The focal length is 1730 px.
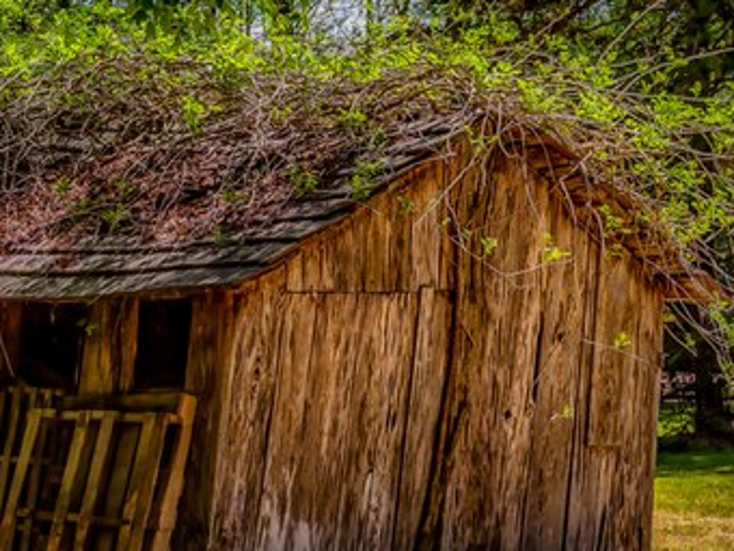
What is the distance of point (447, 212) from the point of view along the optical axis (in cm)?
861

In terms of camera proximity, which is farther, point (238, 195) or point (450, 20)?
point (450, 20)

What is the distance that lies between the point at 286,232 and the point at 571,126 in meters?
1.74

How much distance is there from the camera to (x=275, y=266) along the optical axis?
7581 millimetres

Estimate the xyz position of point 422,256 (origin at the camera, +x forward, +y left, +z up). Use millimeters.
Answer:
(8545, -262, 94)

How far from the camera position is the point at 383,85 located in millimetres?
8533

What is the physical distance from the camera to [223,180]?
851 centimetres

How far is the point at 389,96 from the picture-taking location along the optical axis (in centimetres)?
850

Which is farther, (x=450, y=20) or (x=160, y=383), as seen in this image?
(x=450, y=20)

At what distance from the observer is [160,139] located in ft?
29.7

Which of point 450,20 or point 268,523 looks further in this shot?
point 450,20

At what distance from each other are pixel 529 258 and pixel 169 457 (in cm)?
231

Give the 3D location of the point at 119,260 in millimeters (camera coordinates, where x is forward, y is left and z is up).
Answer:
(8041, 1156, 72)

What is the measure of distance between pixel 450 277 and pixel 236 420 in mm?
1507

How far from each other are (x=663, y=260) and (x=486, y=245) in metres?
1.56

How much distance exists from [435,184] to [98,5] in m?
2.09

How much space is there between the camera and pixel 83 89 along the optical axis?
953 centimetres

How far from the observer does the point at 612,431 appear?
9.75 metres

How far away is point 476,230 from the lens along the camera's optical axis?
874 cm

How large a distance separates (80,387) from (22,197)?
1.50 metres

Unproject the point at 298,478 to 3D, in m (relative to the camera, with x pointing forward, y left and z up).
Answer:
(8.18, 0.32, -0.96)
